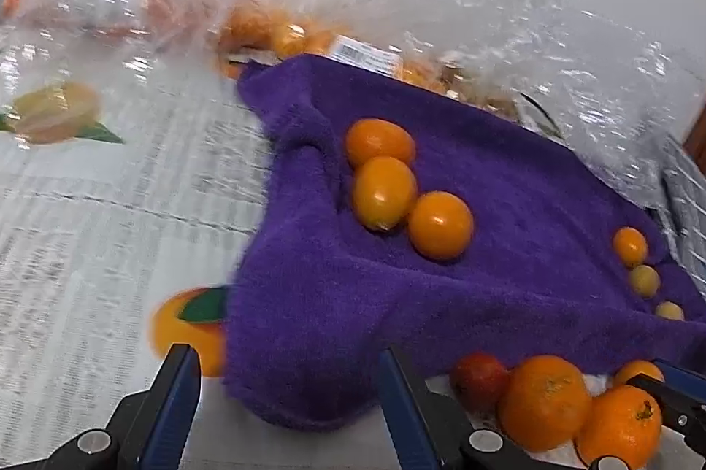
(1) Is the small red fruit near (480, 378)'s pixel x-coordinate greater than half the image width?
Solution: Yes.
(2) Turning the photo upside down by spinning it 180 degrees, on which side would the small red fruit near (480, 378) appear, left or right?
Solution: Left.
